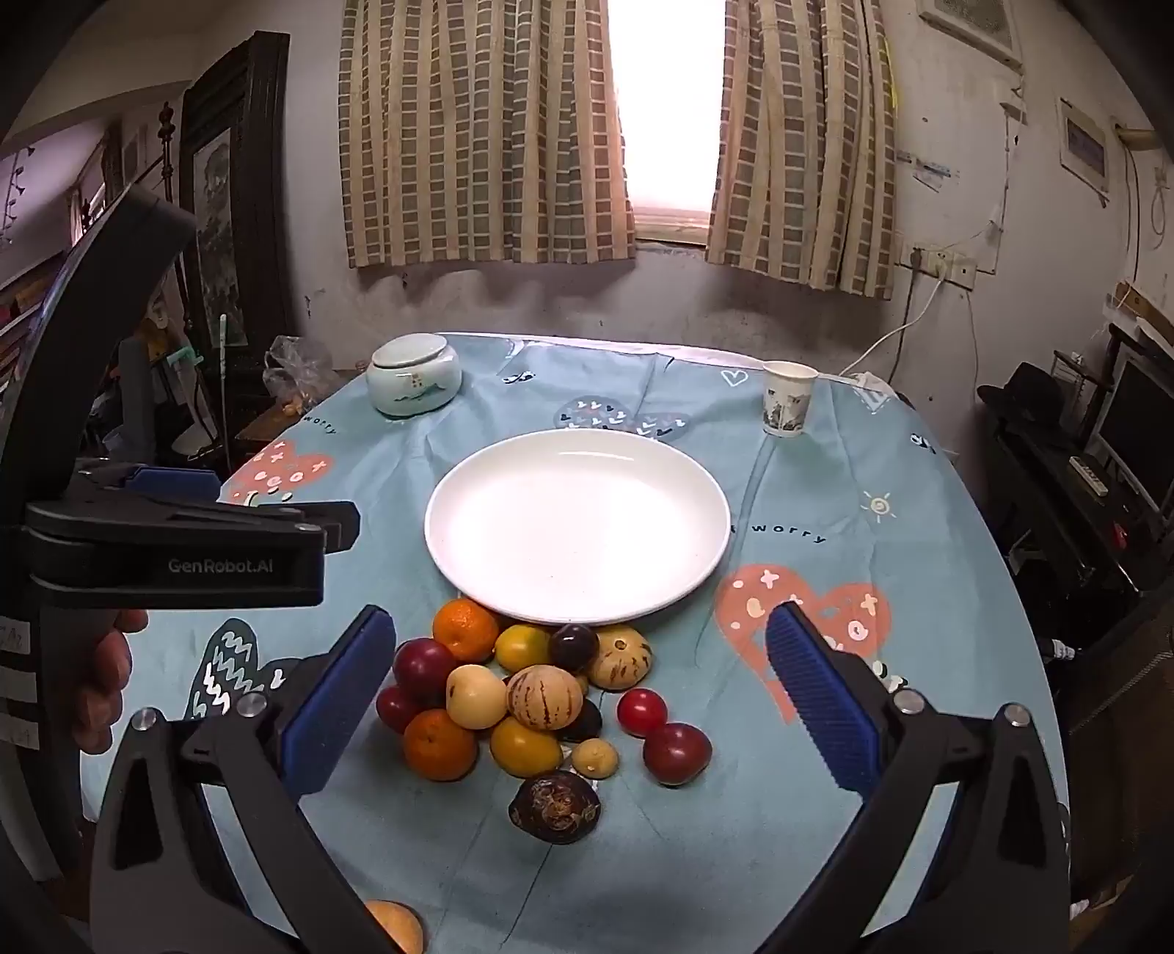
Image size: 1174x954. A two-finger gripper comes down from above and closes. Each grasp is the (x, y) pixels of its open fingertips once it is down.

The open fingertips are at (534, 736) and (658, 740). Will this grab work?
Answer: No

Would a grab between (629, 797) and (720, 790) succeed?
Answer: No

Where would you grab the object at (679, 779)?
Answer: [[610, 754], [733, 759]]

